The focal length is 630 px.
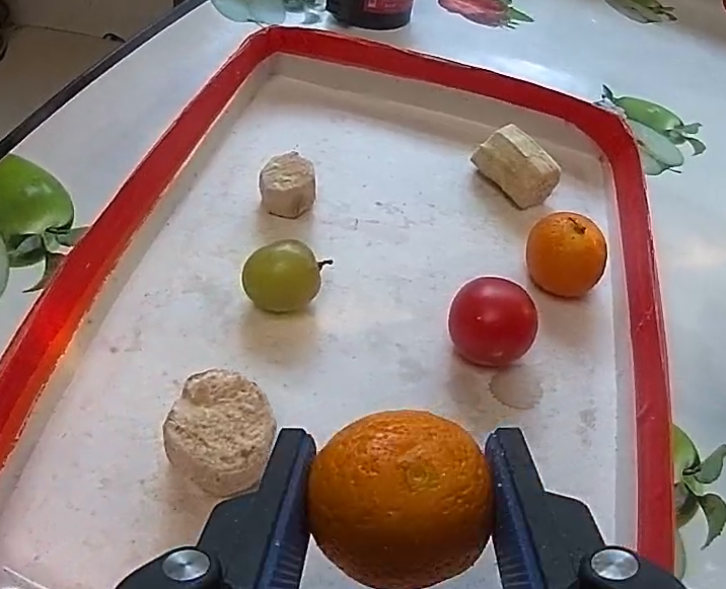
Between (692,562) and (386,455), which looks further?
(692,562)

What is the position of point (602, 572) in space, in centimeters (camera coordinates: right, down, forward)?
(3.2, 3.8, 7.5)

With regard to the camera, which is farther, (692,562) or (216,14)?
(216,14)

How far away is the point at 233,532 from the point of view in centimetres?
9.0

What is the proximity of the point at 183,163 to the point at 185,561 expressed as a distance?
21.0cm

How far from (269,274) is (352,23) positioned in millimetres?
251

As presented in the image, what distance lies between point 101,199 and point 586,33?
387mm

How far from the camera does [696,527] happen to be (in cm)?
19.3

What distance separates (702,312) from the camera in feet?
0.863

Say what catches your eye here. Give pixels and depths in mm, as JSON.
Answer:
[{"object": "red tray", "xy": [653, 330], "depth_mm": 216}, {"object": "orange", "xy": [400, 498], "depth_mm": 100}, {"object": "tomato", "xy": [493, 320], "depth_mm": 210}, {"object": "green fruit", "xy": [280, 278], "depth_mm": 217}]

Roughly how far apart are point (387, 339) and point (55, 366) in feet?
0.392

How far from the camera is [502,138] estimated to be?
0.919ft

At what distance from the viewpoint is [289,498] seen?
0.328ft

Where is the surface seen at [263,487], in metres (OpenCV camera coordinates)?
(-0.017, 0.032, 0.101)

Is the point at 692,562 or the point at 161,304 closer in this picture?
the point at 692,562

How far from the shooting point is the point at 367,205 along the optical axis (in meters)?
0.276

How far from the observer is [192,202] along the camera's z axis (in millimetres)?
264

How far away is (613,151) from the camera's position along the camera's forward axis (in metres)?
0.310
